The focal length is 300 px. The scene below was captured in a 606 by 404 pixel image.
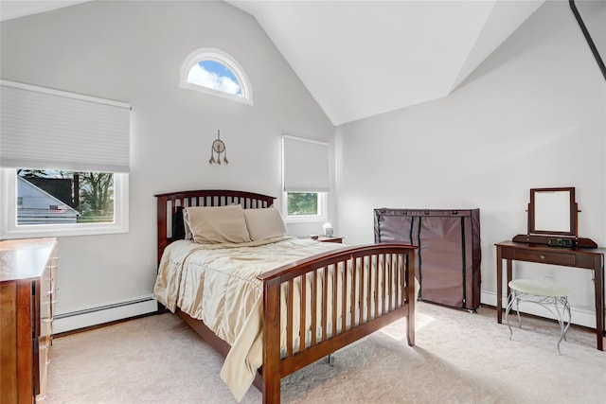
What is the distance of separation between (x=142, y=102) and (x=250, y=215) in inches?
65.3

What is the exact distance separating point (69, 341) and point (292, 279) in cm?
225

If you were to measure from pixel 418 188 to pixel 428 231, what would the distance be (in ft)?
2.36

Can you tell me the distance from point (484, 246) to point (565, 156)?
119 centimetres

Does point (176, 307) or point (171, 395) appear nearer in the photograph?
point (171, 395)

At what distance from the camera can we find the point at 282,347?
1.66m

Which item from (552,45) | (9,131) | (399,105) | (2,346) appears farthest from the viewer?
(399,105)

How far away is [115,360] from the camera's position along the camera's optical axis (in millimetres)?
2248

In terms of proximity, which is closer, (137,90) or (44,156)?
(44,156)

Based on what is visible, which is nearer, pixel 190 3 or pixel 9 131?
pixel 9 131

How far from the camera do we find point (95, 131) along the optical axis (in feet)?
9.28

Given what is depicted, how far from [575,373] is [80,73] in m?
4.69

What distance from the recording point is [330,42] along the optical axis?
3.86 m

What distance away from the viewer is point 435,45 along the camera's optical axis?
325cm

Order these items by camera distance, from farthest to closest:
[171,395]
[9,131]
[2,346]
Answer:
[9,131]
[171,395]
[2,346]

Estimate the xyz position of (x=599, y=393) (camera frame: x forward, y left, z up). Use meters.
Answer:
(1.84, -1.83, -1.18)

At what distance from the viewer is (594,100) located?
2.77 metres

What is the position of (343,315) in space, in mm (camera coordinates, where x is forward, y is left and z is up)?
(1980, -268, -757)

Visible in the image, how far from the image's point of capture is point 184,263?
8.52ft

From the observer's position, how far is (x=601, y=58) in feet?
8.95

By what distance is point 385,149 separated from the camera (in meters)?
4.42

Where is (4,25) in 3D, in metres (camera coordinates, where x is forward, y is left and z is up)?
(2.45, 2.46, 1.46)

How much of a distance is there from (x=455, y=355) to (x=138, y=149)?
349 cm
